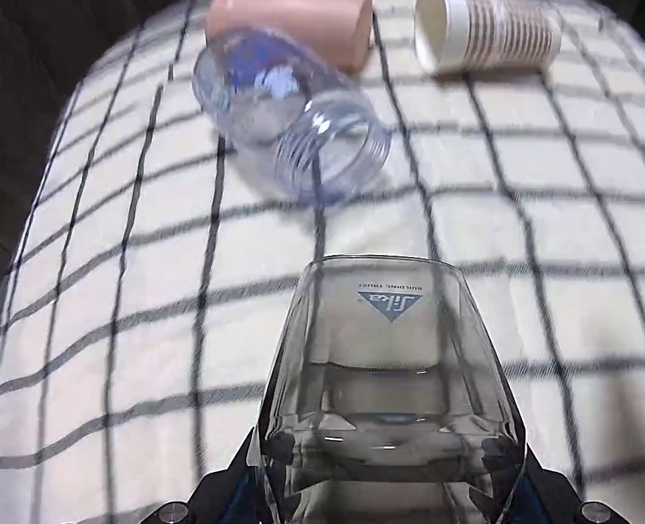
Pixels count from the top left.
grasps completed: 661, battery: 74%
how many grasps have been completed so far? 661 grasps
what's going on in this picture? a clear greyish container sits between the gripper's jaws above a white cloth with dark checks, with a few cup-like items lying on their sides further back.
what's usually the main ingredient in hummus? chickpeas
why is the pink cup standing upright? it isn't upright, the pink cup is lying on its side.
What's the depth of the pink cup at [296, 22] in this frame (m)? A rough figure will do. Digits only. 0.23
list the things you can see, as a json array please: ["clear greyish container", "see-through bluish container", "pink cylindrical cup", "patterned paper cup", "checked cloth", "gripper jaws"]
